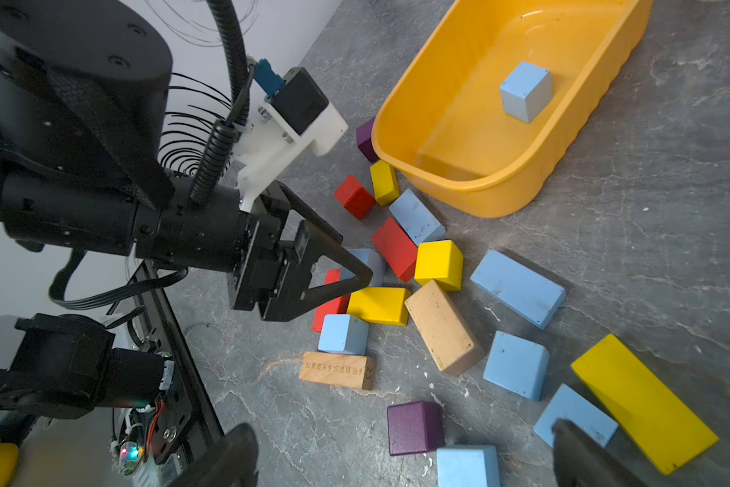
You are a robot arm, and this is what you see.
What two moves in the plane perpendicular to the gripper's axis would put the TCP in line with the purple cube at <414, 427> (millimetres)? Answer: Move 6 millimetres right and 92 millimetres down.
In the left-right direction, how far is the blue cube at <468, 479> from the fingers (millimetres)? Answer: About 37 millimetres right, I think.
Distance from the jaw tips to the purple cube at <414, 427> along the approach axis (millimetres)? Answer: The purple cube at <414, 427> is 71 millimetres ahead.
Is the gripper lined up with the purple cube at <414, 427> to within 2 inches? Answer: no
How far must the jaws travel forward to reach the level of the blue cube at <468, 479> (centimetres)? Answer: 4 centimetres ahead.
